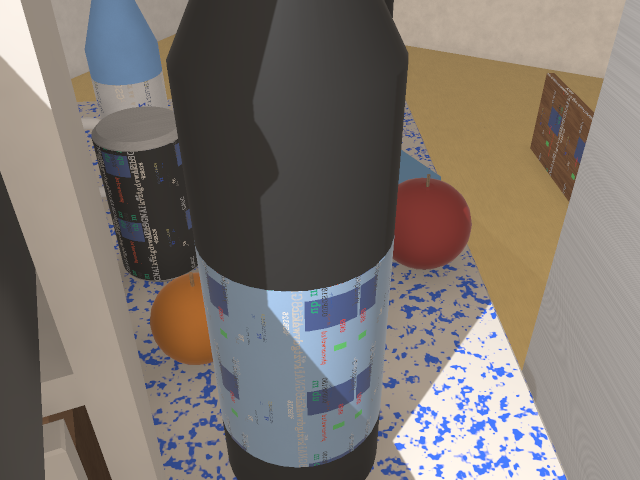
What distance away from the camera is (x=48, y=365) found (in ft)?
0.568

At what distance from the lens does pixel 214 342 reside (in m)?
0.280

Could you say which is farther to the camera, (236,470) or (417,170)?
(417,170)

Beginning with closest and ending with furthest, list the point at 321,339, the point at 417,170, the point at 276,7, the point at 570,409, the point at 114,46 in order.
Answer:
1. the point at 276,7
2. the point at 321,339
3. the point at 114,46
4. the point at 417,170
5. the point at 570,409

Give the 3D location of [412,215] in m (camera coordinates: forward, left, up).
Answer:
(0.448, -0.068, 0.018)

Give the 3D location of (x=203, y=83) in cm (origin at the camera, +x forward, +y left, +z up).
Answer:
(19.4, 3.7, 5.0)

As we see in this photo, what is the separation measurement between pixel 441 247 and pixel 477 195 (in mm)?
1826

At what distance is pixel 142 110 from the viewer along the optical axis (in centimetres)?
44.8

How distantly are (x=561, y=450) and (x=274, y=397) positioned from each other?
0.854 metres

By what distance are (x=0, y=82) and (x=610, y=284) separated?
2.686ft

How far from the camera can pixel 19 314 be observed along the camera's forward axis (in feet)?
0.531

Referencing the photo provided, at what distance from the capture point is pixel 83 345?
6.53 inches

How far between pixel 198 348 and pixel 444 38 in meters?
3.327

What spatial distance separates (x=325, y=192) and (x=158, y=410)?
0.764ft

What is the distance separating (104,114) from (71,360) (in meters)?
0.405

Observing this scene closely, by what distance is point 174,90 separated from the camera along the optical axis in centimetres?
20.9

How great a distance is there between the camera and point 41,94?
0.414 feet

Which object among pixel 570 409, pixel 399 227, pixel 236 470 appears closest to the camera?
pixel 236 470

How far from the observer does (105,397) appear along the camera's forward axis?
0.179 meters

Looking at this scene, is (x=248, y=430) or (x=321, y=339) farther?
(x=248, y=430)

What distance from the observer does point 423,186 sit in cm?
46.1

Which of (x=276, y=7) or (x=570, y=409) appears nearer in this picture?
(x=276, y=7)

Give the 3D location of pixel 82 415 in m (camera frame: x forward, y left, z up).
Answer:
(0.236, 0.092, -0.068)
